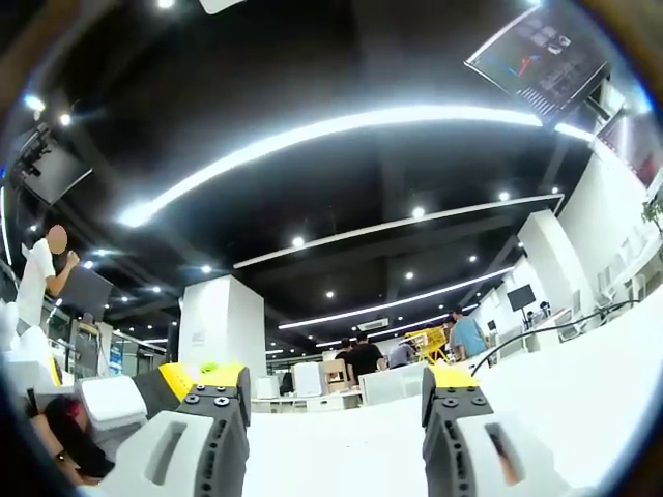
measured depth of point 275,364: 549.5 centimeters
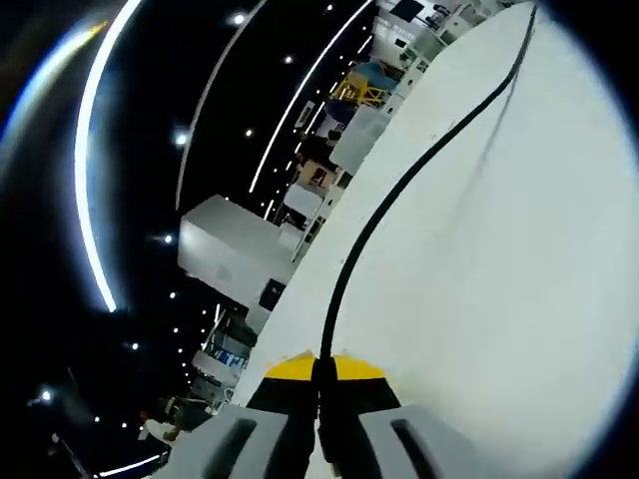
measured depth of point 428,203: 18.0 centimeters
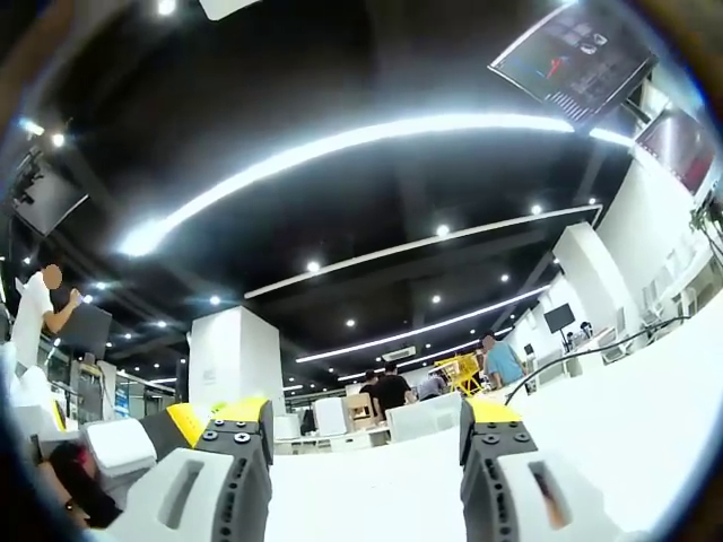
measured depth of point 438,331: 552.6 centimeters
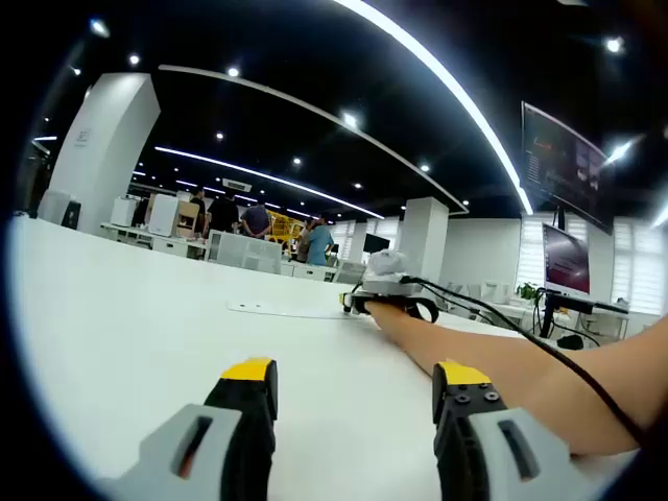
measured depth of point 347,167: 427.4 centimeters
